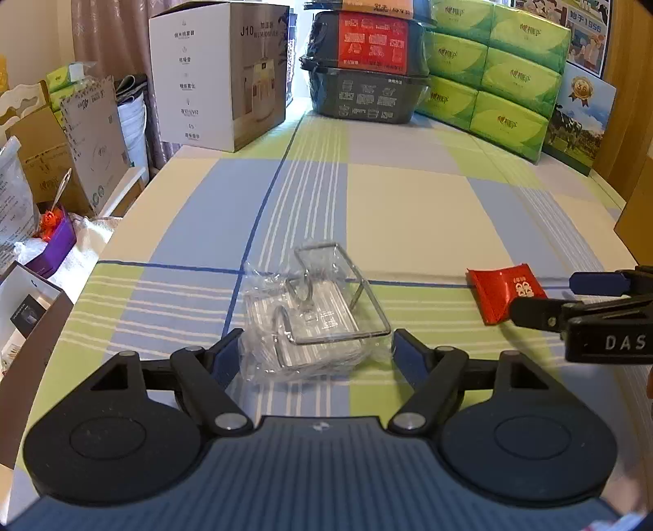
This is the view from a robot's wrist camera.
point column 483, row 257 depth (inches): 9.0
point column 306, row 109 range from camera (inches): 18.7
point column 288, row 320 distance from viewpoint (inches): 6.4
